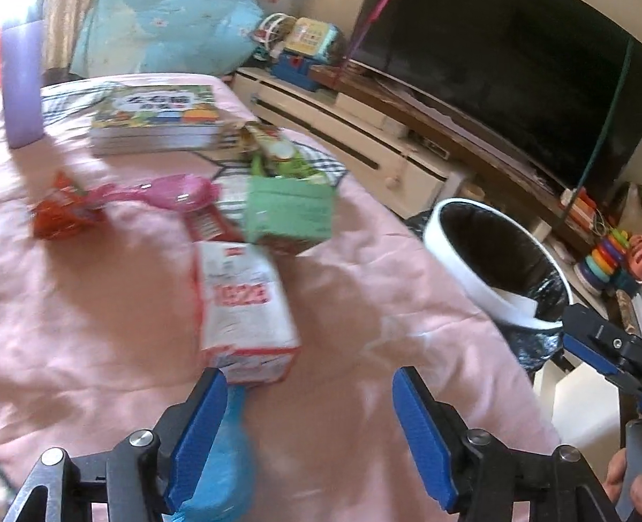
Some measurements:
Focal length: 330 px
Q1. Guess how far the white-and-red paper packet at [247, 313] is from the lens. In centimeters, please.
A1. Roughly 17.9 centimeters.

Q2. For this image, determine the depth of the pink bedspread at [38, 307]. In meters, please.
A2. Roughly 0.165 meters.

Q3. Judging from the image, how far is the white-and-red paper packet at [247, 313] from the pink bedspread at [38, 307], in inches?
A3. Roughly 6.1 inches.

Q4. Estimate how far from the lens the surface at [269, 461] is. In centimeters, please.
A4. Roughly 15.1 centimeters.

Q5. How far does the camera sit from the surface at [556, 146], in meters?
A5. Roughly 0.928 meters.

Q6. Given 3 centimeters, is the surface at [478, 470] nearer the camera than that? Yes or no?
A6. No.

